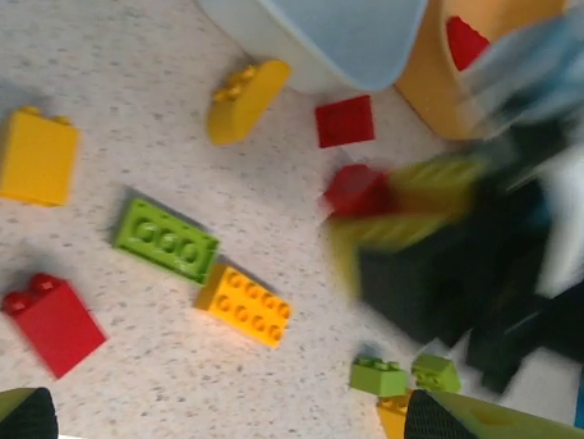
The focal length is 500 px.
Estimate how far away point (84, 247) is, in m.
0.278
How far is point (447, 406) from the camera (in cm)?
8.0
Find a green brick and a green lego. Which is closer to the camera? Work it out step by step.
Green brick: at (375, 376), depth ≈ 38.8 cm
Green lego: at (160, 238), depth ≈ 29.2 cm
Depths: 29.2 < 38.8
Answer: green lego
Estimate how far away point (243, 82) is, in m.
0.309
